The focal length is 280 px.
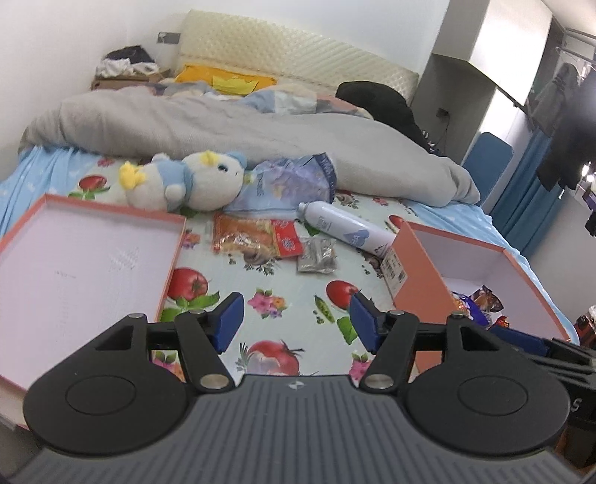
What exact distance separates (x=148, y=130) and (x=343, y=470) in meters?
0.721

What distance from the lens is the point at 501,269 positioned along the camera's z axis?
557mm

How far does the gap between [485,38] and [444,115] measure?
0.871 meters

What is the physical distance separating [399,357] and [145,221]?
0.474 meters

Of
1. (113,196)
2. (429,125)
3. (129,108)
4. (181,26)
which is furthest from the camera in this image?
(429,125)

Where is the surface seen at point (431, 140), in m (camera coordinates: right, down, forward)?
(1.173, -0.814, 2.152)

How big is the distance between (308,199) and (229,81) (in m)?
1.288

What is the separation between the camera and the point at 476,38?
1.249 metres

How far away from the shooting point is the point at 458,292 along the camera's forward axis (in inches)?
21.99

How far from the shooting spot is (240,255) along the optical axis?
0.469 metres

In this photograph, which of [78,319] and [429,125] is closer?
[78,319]

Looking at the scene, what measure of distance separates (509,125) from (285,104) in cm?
197.9

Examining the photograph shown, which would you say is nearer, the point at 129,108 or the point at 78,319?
the point at 78,319

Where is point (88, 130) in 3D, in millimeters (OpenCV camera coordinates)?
(-542, -266, 532)

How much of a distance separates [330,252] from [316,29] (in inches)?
75.67

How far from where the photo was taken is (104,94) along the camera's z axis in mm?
602

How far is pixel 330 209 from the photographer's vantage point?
0.576 meters

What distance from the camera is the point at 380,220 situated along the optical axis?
2.345ft

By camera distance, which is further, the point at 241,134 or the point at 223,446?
the point at 241,134

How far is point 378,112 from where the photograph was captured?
1251mm

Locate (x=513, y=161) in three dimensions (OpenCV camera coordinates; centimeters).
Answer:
(200.9, -66.7, 194.3)

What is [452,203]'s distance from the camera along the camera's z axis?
103.9 centimetres

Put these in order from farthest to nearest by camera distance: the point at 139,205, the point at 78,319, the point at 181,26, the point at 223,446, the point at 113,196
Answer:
the point at 181,26 → the point at 113,196 → the point at 139,205 → the point at 78,319 → the point at 223,446
